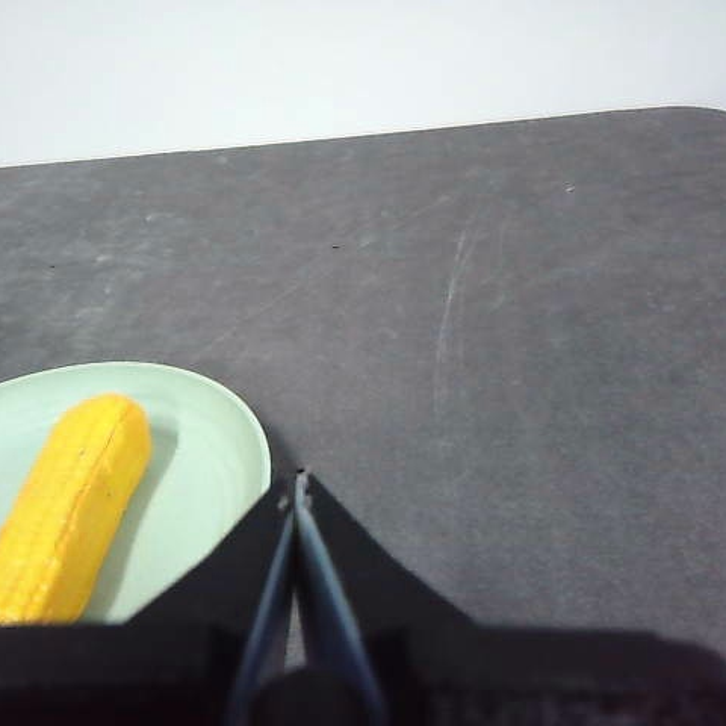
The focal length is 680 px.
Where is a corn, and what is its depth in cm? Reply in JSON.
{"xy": [44, 563], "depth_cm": 23.2}
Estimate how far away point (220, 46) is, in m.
0.693
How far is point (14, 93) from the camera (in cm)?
73.6
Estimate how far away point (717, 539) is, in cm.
25.2
